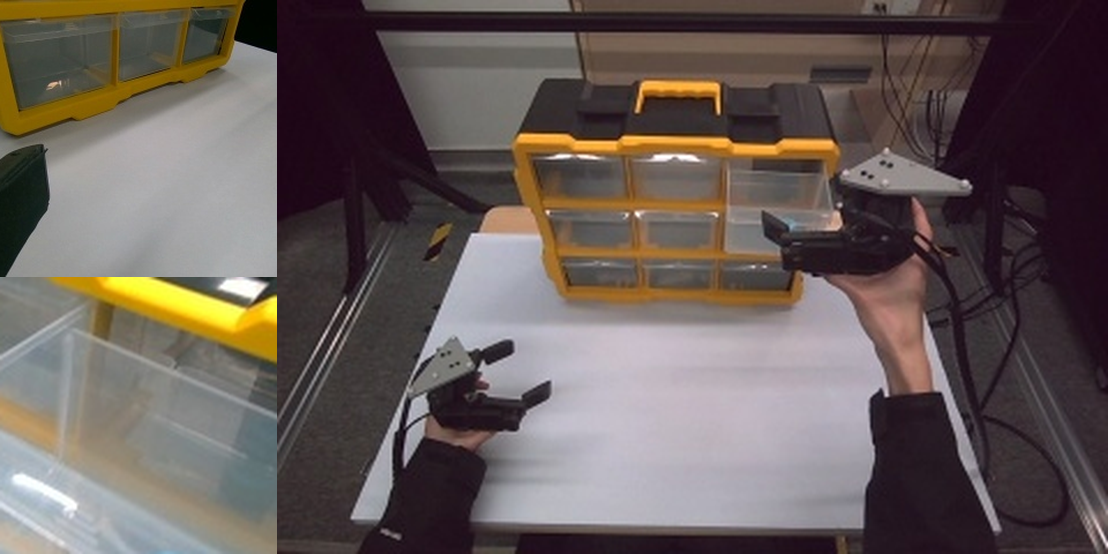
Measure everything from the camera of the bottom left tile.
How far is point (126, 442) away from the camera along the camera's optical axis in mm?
222

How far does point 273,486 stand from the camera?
199 mm

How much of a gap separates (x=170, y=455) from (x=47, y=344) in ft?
0.203

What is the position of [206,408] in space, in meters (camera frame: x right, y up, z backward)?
(0.022, 0.002, -0.197)

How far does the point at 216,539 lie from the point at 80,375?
82 millimetres

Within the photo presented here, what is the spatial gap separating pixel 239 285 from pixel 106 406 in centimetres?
7.2

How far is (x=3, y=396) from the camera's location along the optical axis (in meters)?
0.189

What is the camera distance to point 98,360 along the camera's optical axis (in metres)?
0.210

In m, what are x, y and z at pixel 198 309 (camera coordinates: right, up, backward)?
(0.021, 0.039, -0.206)

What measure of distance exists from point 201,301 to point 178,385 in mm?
35

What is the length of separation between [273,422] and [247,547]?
0.057m

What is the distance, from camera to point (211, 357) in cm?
21.9

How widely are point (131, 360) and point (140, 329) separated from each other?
0.031 meters

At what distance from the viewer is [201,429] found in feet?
0.664

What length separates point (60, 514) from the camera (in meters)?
0.140

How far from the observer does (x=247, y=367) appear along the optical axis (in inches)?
8.44

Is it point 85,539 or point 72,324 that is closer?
point 85,539

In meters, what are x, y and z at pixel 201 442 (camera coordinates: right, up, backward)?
(0.021, -0.009, -0.205)

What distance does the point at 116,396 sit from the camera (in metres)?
0.214
